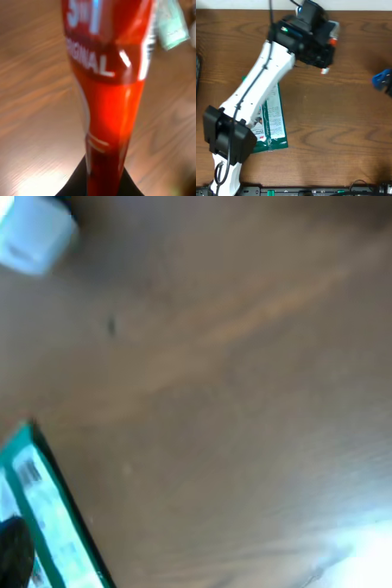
| end effector advance needed to reach the green-edged flat pack at (47, 510) | 10.9 in |
| end effector lateral offset to the green-edged flat pack at (47, 510) | left 7.9 in |
